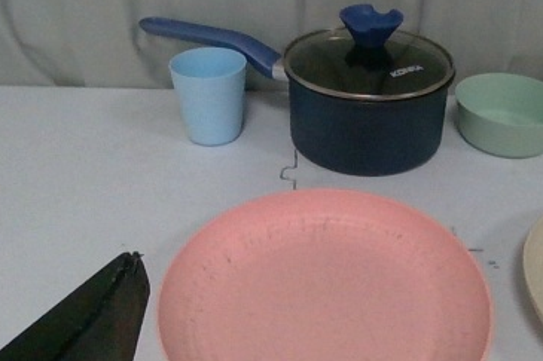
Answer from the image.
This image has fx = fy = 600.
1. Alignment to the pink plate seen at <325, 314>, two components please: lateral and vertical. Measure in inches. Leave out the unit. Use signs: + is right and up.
-0.3, -10.1
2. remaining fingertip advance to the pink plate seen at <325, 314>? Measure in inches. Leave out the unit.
9.0
